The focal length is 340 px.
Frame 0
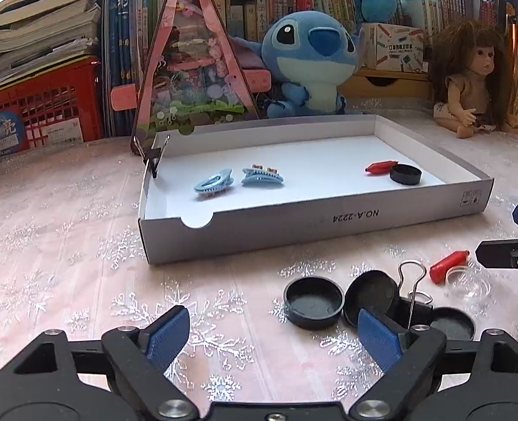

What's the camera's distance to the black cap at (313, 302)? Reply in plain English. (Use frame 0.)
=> The camera depth at the black cap at (313, 302) is 182 mm.
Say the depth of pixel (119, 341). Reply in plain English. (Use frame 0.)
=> From where the picture was taken, pixel (119, 341) is about 85 mm away.
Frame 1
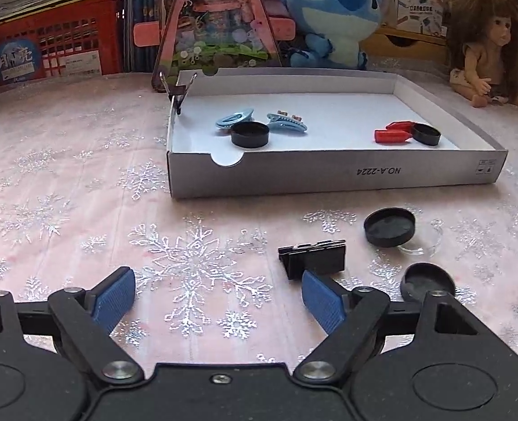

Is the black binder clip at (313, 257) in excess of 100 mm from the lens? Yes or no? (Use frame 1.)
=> yes
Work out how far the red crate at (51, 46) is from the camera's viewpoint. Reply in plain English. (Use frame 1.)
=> The red crate at (51, 46) appears at a camera distance of 413 mm.
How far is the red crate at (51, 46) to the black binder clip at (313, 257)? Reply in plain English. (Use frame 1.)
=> Taking depth into account, the red crate at (51, 46) and the black binder clip at (313, 257) are 511 mm apart.
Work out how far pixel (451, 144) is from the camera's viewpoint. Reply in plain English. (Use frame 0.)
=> Pixel (451, 144) is at a depth of 451 mm.
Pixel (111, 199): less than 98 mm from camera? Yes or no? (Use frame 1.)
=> no
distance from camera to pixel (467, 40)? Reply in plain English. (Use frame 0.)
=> Measured from the camera, pixel (467, 40) is 463 mm away.
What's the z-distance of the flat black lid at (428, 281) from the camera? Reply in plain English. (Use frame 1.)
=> The estimated depth of the flat black lid at (428, 281) from the camera is 173 mm.
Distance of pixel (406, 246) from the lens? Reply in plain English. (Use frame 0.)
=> Relative to the camera, pixel (406, 246) sits at a depth of 229 mm.
